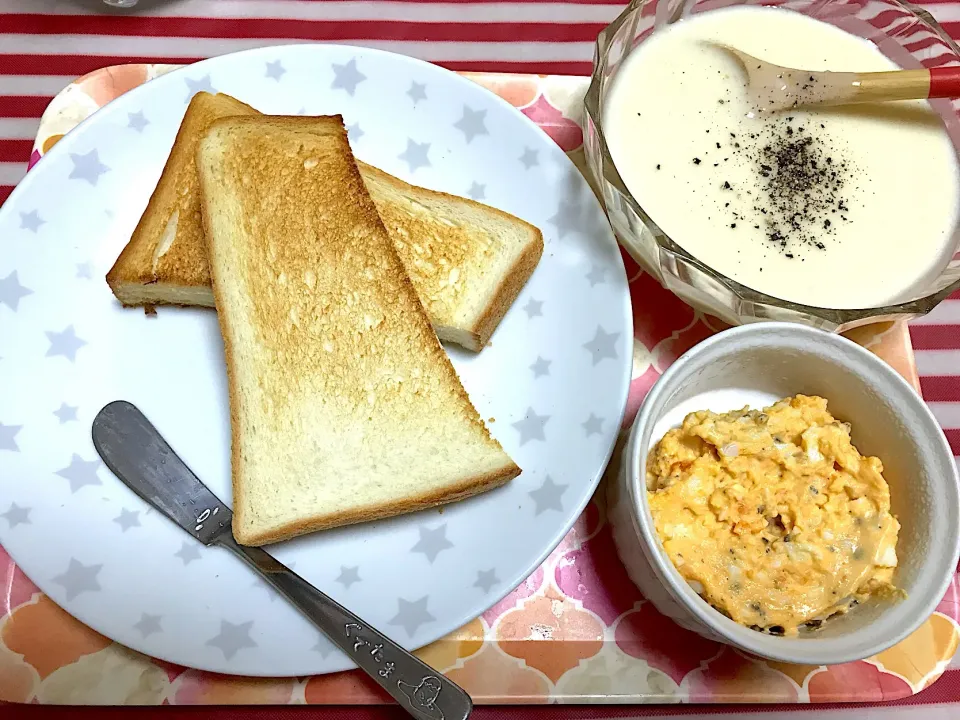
Prompt: What is the distance between the golden brown toast crust near (392, 204) and the scrambled egg near (773, 513), measured point to point (metres)?
Response: My estimate is 0.153 metres.

Prompt: distance camera the scrambled egg
I need it in metres.
Response: The depth is 0.273 metres.

Prompt: Estimate the distance between the camera and the golden brown toast crust near (392, 204). I need it in metres.
Response: Maybe 0.330 metres.

Prompt: What's the z-distance of the toast slice corner near (326, 341) from the camera (metres)?
Response: 0.313 metres, roughly.

